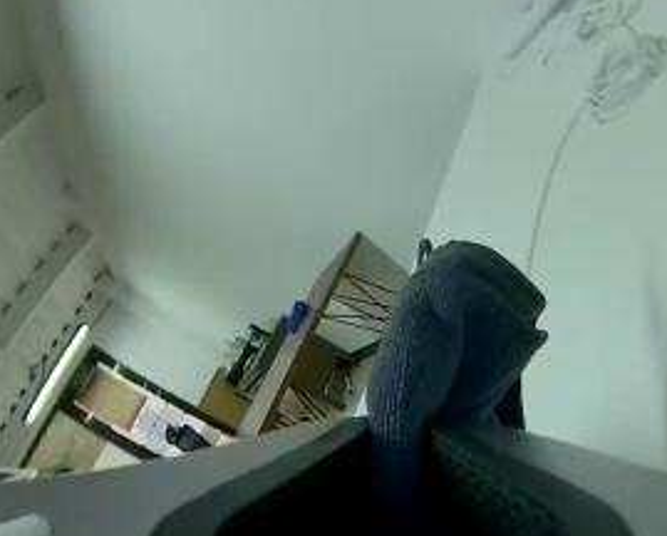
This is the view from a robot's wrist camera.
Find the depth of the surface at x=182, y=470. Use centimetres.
8
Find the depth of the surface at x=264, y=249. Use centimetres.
211
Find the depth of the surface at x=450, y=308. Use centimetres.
10
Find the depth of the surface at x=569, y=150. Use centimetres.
31
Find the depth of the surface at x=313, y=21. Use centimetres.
95
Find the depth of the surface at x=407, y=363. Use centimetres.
10
